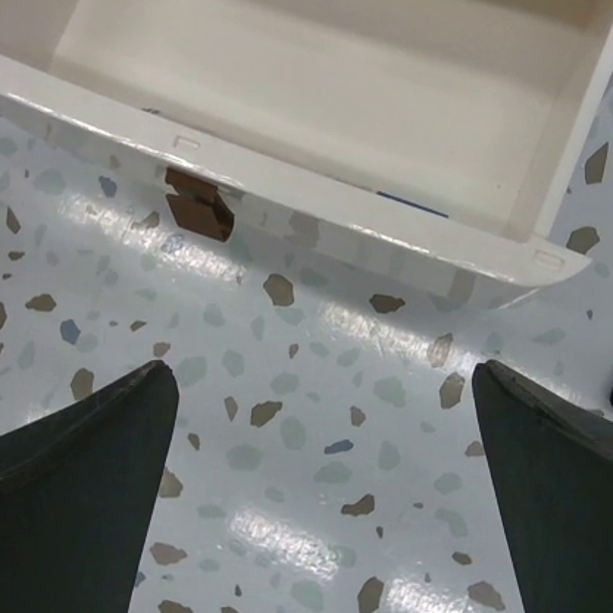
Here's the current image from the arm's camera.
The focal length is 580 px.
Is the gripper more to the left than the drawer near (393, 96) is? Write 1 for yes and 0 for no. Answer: 1
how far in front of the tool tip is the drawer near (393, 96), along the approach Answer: 152 millimetres
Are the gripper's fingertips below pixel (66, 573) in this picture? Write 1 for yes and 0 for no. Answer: 0
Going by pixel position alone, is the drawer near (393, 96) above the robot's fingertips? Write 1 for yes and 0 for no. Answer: 1
